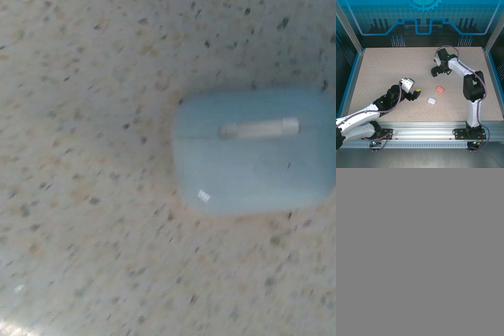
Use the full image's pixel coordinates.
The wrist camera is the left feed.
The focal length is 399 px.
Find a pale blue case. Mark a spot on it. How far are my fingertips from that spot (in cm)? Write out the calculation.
Where the fingertips would meet: at (187, 303), depth ≈ 9.3 cm
Pale blue case: at (256, 151), depth ≈ 14.4 cm
Ahead = object depth - fingertip depth = 14.4 - 9.3 = 5.1 cm
Right of the fingertips ≈ 2.6 cm
Down from the fingertips ≈ -3.6 cm
Total distance = sqrt(ahead^2 + right^2 + down^2) = sqrt(5.1^2 + 2.6^2 + (-3.6)^2) = 6.8 cm
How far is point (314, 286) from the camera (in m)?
0.161
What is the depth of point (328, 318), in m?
0.162
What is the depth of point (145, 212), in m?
0.158
